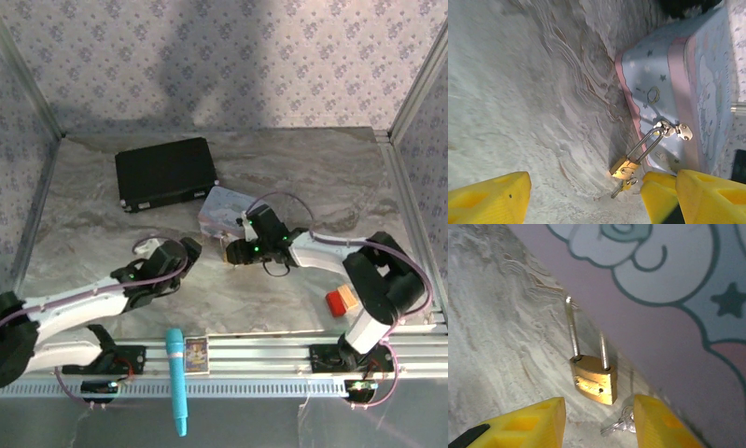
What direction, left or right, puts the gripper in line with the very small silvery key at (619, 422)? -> I'd say right.
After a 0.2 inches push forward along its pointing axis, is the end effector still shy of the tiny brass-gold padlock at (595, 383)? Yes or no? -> Yes.
